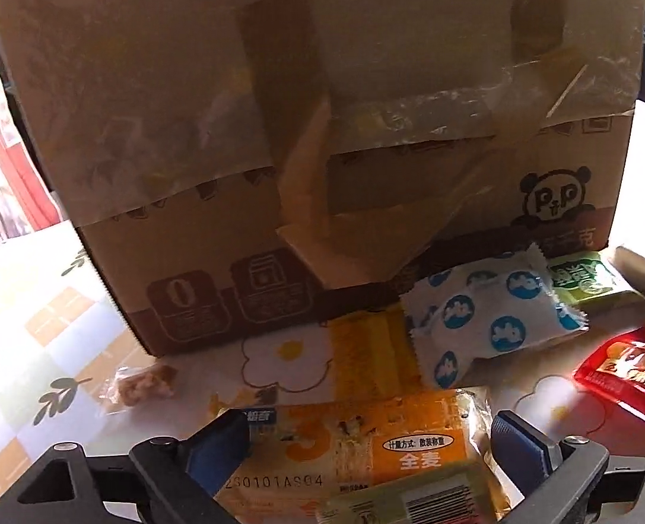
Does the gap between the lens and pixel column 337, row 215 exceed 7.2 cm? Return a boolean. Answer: True
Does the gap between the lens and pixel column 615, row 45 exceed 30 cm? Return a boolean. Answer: False
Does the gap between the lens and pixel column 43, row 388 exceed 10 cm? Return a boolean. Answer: True
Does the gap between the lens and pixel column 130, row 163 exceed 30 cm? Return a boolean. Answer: False
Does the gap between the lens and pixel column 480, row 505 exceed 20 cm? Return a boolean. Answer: False
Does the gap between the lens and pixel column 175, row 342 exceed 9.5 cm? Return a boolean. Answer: True
